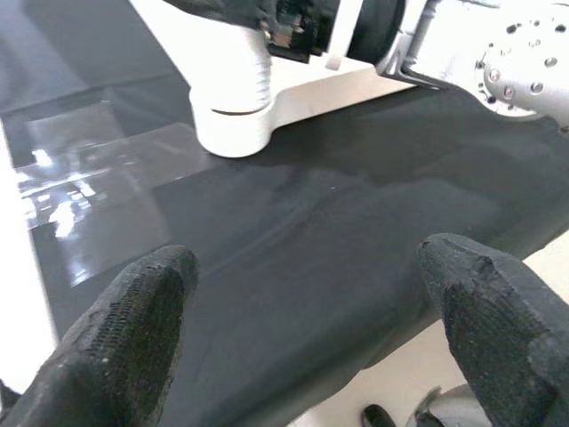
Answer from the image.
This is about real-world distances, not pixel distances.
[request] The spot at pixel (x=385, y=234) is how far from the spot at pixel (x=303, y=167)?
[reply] Approximately 0.083 metres
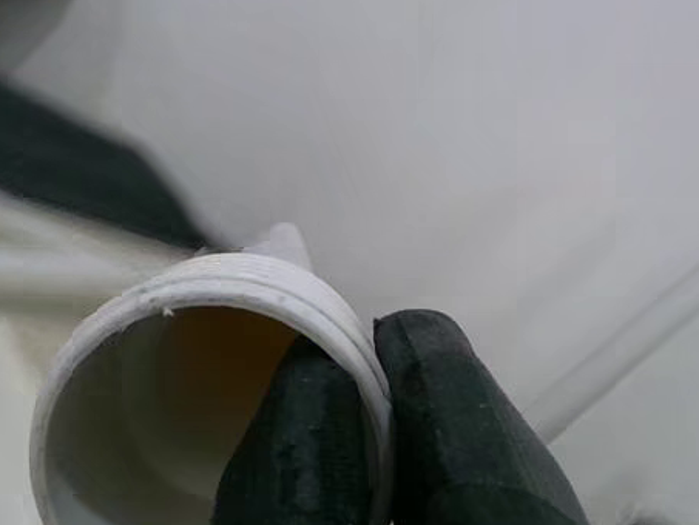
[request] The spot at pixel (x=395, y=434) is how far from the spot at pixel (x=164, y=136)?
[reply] Approximately 0.917 metres
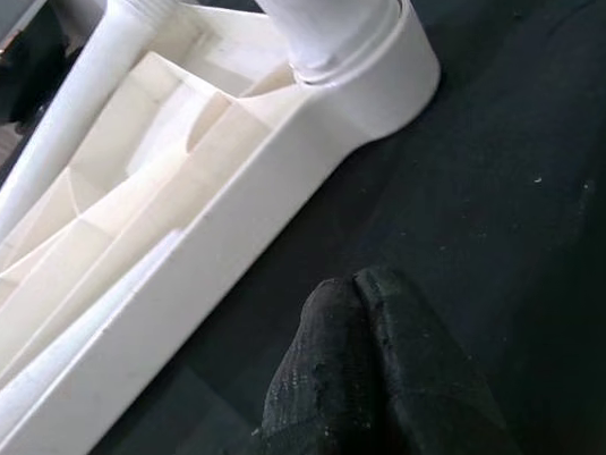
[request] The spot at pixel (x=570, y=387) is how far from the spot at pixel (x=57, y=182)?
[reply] Approximately 0.281 metres
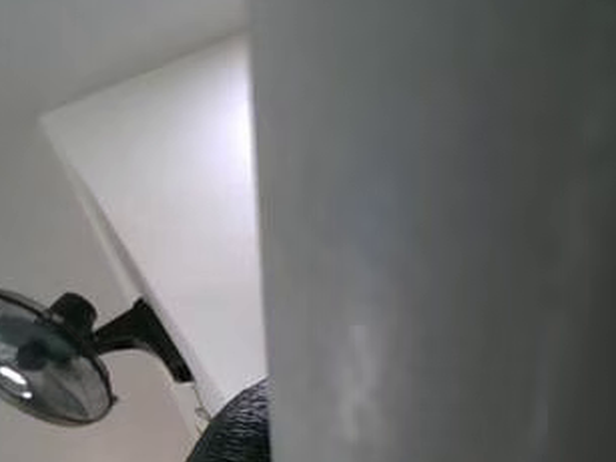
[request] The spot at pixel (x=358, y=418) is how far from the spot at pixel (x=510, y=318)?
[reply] Approximately 0.016 metres
